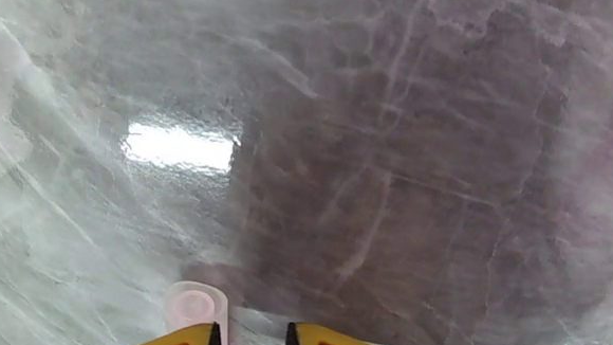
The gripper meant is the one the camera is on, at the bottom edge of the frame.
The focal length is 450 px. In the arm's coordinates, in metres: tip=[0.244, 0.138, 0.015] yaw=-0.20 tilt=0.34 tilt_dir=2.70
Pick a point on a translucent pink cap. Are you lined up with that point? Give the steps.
Translucent pink cap: pixel (192, 304)
Spot straight below the gripper: (273, 312)
Offset right in the image ≈ -0.019 m
Offset up in the image ≈ 0.001 m
Image right, in the arm's axes = (cos(yaw), sin(yaw)) = (cos(-0.20), sin(-0.20)) = (0.980, -0.199)
Image up, in the arm's axes = (-sin(yaw), cos(yaw)) = (0.199, 0.980)
Move = offset right * image right + offset up * image up = -0.019 * (0.980, -0.199) + 0.001 * (0.199, 0.980) = (-0.018, 0.005) m
Goal = tip + move = (0.244, 0.138) + (-0.018, 0.005) = (0.226, 0.143) m
Distance to move = sqrt((-0.018)^2 + 0.005^2) = 0.019 m
Lined up (within 0.02 m)? 0.019 < 0.02, so yes
